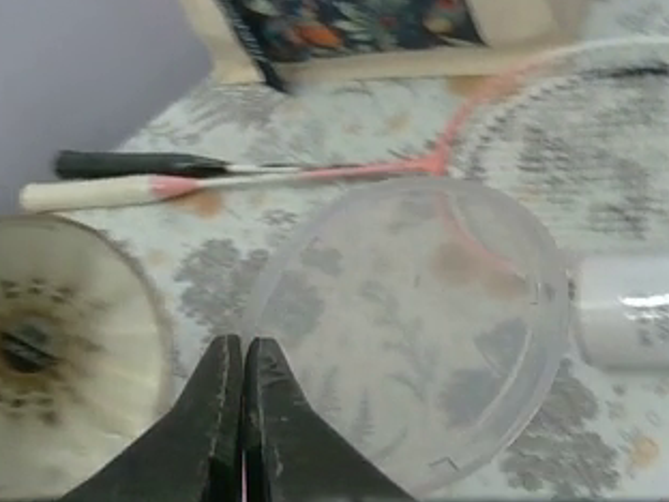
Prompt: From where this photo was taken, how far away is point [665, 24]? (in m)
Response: about 0.657 m

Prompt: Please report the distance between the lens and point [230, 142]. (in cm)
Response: about 77.3 cm

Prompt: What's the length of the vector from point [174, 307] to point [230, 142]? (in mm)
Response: about 179 mm

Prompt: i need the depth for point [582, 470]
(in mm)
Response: about 483 mm

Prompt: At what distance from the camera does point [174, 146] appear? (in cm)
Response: about 80.1 cm

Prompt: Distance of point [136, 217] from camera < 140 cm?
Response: yes

